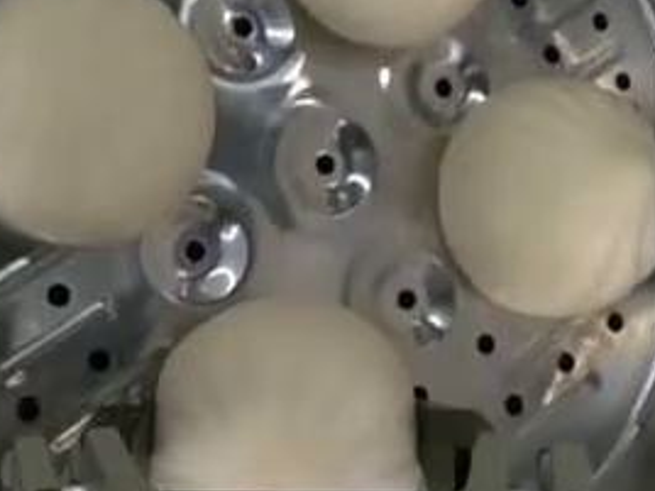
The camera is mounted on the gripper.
- What is the distance between the camera and the spot at pixel x=634, y=343? In mm, please.
- 273 millimeters.
- I want to know how far the spot at pixel x=563, y=74 is from the spot at pixel x=634, y=343. In mm, please.
- 92 millimeters.
- Which object lies further away from the lens, the spot at pixel x=636, y=10 or the spot at pixel x=164, y=140?
- The spot at pixel x=636, y=10.
- how about the spot at pixel x=411, y=160, is it farther than 600 millimeters from the camera
- No.
- Distance, the spot at pixel x=411, y=160 to the spot at pixel x=580, y=350? In mm, please.
- 85 millimeters.
- What distance separates the spot at pixel x=563, y=74 from the camera? In mm, please.
- 278 millimeters.
